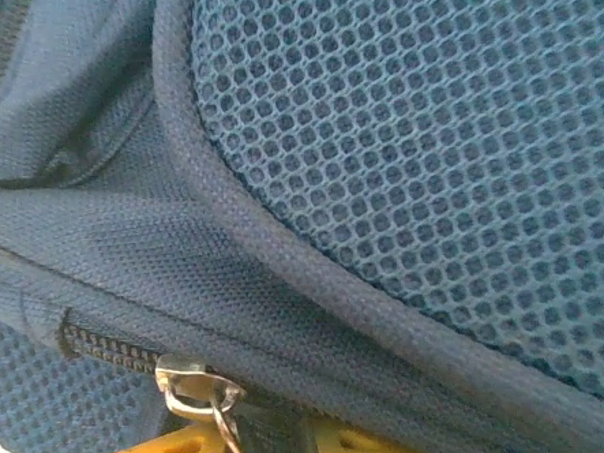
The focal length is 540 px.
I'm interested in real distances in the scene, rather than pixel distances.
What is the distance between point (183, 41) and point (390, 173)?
0.036m

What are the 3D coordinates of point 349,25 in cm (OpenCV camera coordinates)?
(0.6, -2.8, 7.5)

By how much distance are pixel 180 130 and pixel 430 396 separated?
0.050m

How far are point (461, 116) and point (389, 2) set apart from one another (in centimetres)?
1.9

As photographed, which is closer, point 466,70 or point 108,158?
point 466,70

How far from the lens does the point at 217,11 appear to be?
77mm

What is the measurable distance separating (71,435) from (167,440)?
3.2cm

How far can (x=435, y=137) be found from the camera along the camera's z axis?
71mm

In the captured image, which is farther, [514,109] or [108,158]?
[108,158]

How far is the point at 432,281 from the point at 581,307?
17mm

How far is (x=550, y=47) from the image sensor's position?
0.234 feet

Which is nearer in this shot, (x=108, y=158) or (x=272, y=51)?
(x=272, y=51)

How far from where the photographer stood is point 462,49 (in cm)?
7.3

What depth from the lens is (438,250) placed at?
6.9cm

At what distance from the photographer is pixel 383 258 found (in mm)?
71

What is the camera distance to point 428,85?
0.072 m

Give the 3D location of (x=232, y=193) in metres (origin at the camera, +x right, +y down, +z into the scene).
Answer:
(-0.010, -0.005, 0.074)

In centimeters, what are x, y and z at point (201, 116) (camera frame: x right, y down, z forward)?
(-1.5, -1.6, 7.7)

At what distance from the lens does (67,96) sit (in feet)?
0.294

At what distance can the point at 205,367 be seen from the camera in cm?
7.8
